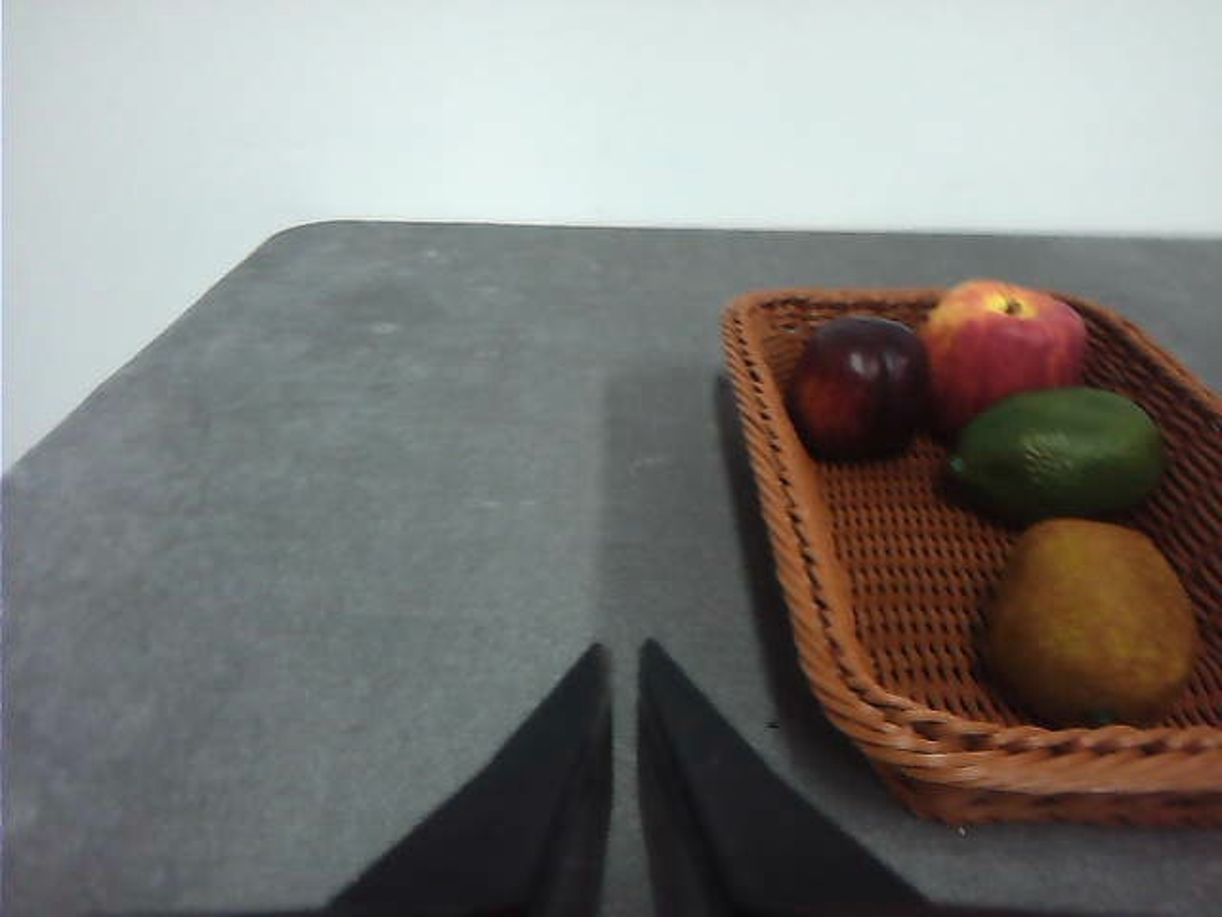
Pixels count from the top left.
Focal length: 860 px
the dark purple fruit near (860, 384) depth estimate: 0.377 m
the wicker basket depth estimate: 0.240 m
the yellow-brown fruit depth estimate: 0.258 m
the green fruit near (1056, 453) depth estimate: 0.338 m
